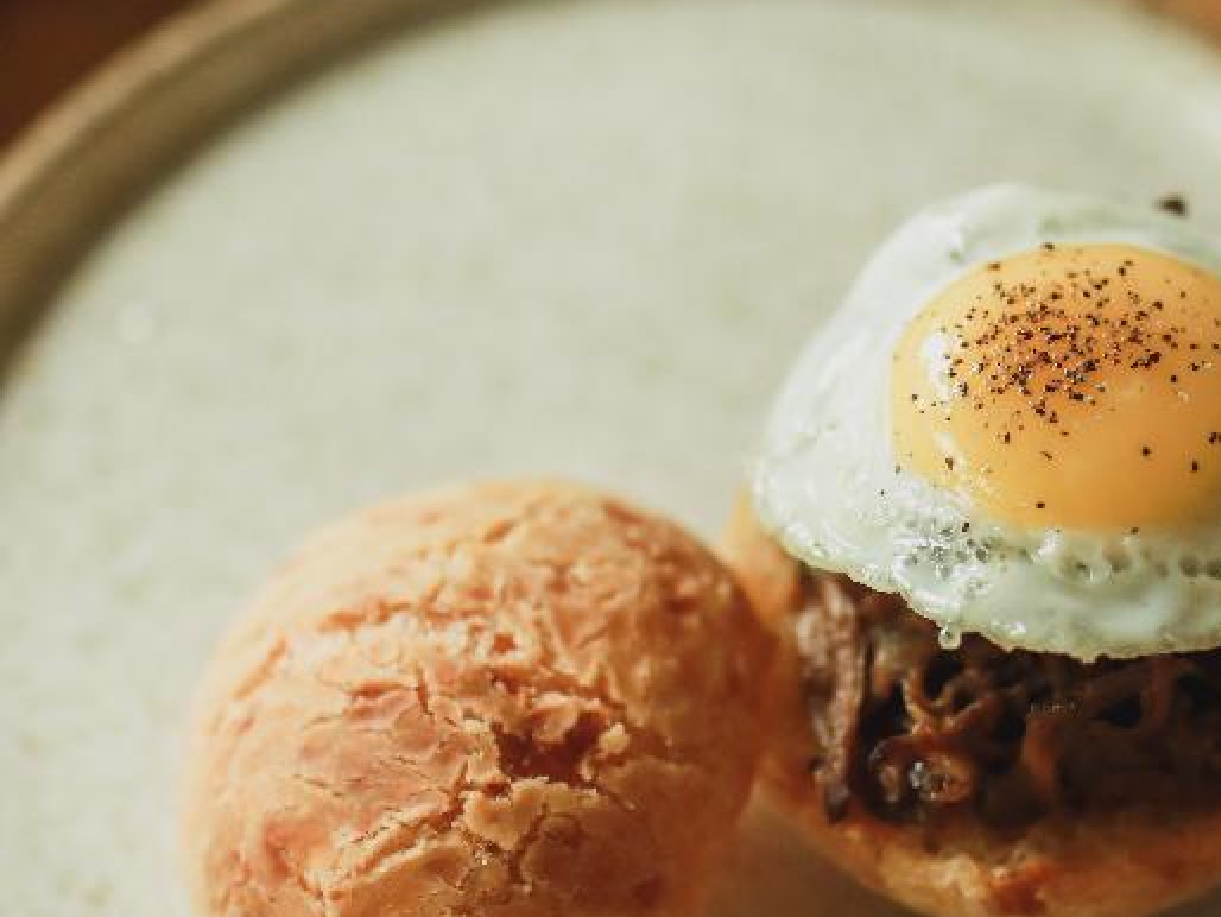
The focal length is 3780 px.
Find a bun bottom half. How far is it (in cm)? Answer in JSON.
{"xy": [975, 851], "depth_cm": 40.6}
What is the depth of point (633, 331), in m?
0.482
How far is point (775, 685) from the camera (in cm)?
42.0
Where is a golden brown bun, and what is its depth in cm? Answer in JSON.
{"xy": [469, 785], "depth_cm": 39.3}
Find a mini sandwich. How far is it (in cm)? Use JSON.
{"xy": [1072, 564], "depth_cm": 39.2}
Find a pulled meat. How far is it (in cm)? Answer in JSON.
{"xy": [1055, 718], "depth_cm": 40.2}
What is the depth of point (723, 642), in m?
0.411
